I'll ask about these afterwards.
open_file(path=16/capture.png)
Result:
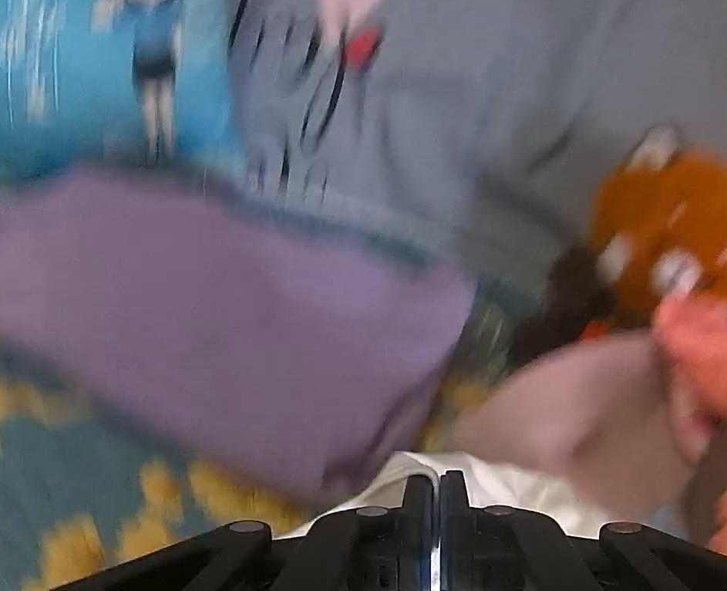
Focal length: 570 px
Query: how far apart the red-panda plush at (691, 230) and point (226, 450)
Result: The Euclidean distance from the red-panda plush at (691, 230) to point (226, 450) measures 0.294 meters.
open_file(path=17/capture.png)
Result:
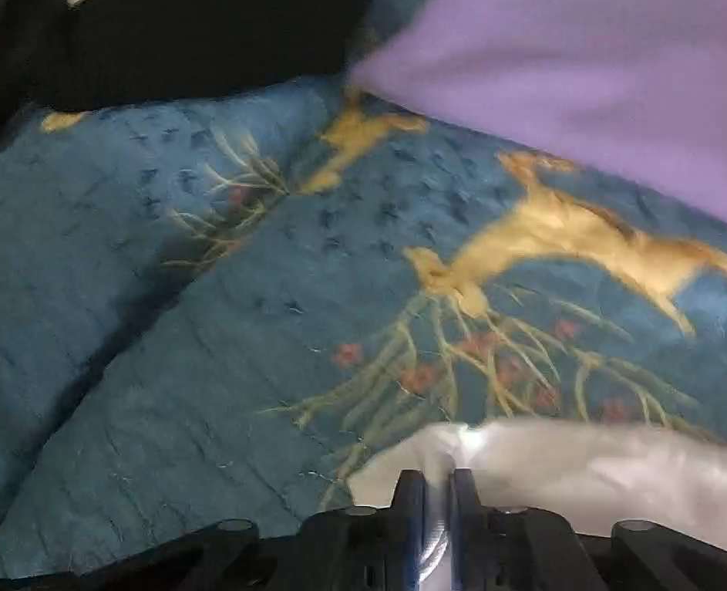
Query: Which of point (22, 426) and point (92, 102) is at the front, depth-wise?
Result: Between point (22, 426) and point (92, 102), the one that comes first in depth is point (22, 426).
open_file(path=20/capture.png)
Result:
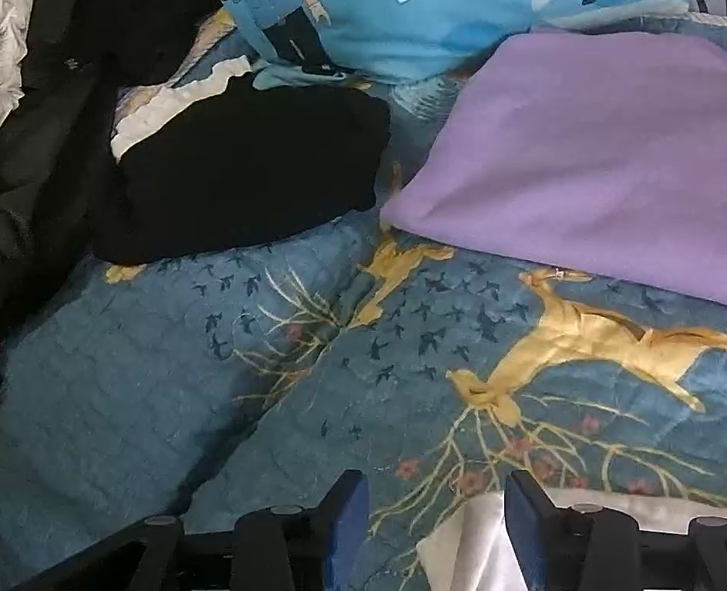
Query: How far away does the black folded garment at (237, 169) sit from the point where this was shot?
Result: From the lens, the black folded garment at (237, 169) is about 0.435 meters away.
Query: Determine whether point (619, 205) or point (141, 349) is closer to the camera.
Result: Point (619, 205) and point (141, 349) differ in depth, and the closer of them is point (619, 205).
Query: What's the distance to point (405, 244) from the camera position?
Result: Looking through the camera, point (405, 244) is about 0.405 meters away.
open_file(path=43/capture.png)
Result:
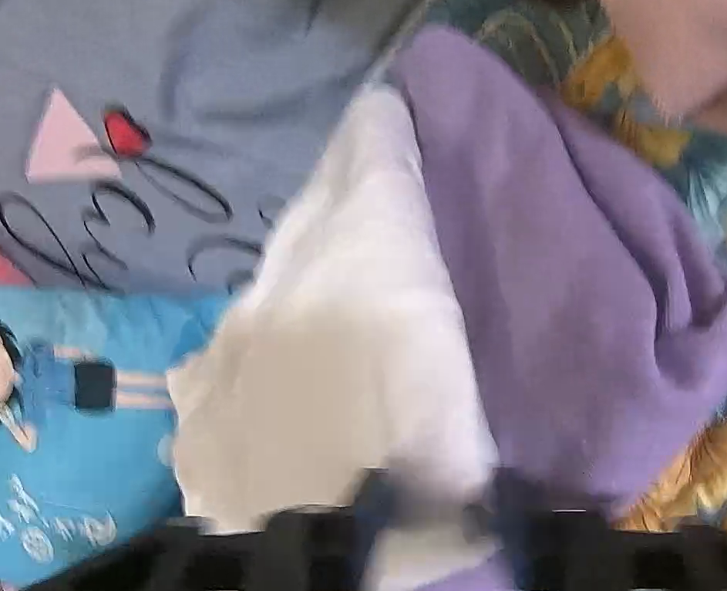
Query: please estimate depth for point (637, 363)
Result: The distance between the lens and point (637, 363) is 0.124 meters.
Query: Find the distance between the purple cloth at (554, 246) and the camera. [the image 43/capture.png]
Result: The picture puts the purple cloth at (554, 246) at a depth of 0.160 meters.
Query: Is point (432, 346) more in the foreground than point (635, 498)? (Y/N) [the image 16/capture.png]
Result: N.
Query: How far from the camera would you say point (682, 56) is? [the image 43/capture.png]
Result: From the lens, point (682, 56) is about 0.136 meters away.
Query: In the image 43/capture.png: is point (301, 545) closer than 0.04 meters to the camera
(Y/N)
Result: N.
